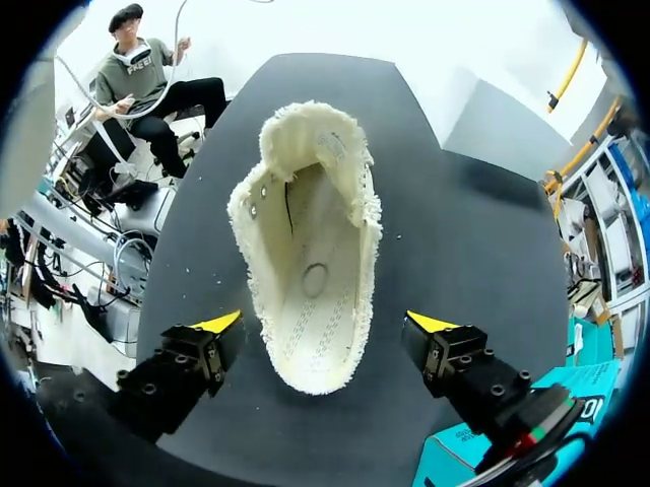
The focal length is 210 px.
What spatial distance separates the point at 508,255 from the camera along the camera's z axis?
214 mm

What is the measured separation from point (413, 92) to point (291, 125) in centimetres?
41.0

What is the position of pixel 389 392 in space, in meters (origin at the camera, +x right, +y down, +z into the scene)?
(0.059, 0.140, 0.157)

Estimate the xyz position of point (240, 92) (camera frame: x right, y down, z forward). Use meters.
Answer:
(-0.172, -0.299, 0.328)

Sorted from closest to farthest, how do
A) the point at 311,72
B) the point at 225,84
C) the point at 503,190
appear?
the point at 503,190 → the point at 311,72 → the point at 225,84

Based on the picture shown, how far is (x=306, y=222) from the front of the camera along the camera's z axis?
0.679 ft

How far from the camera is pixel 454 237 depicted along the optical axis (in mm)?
219

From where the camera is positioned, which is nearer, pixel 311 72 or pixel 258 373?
pixel 258 373

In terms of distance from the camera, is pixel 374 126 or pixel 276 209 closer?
pixel 276 209

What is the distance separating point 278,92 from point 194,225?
0.945 ft

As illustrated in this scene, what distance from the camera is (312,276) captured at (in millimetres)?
187

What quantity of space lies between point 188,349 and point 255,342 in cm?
12.0

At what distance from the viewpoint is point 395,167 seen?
0.25m

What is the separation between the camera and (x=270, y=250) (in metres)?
0.15

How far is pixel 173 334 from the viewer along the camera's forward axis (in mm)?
67

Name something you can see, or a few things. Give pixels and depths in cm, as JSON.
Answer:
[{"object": "shoe", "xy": [310, 264], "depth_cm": 19.1}, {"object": "black table", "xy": [457, 202], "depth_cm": 23.9}]

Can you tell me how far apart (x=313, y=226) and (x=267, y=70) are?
44.5 cm

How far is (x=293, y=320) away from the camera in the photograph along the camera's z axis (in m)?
0.17
